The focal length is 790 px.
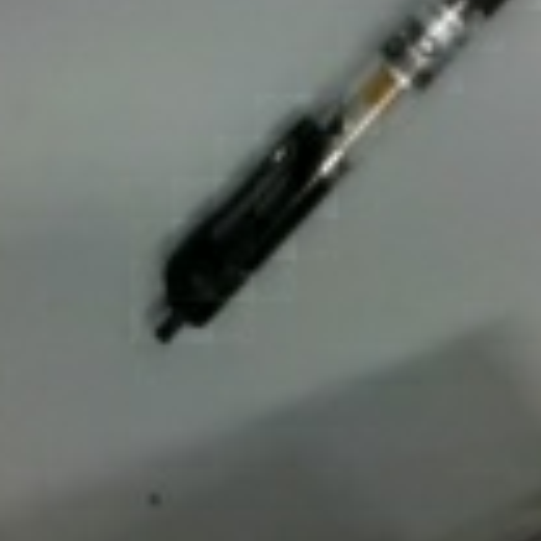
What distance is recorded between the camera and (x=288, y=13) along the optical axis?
0.526ft

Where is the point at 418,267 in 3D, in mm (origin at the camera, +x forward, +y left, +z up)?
(179, -34, 1)

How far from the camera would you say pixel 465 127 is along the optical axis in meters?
0.17

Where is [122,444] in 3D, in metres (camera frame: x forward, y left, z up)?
(0.194, 0.036, -0.043)

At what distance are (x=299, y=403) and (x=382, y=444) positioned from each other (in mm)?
24

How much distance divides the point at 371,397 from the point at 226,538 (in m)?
0.06

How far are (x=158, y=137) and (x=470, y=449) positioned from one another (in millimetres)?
107

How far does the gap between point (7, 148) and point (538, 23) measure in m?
0.11

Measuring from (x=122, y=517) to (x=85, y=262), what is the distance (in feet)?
0.23

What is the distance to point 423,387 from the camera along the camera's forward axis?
7.43 inches

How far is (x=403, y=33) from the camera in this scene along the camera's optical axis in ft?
0.50

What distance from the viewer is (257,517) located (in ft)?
0.66

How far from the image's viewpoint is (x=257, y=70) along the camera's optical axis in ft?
0.54

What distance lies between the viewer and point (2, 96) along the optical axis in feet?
0.55

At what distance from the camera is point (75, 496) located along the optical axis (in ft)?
0.65

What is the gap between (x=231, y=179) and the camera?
0.17 m

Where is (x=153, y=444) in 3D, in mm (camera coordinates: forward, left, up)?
(194, 29, -43)
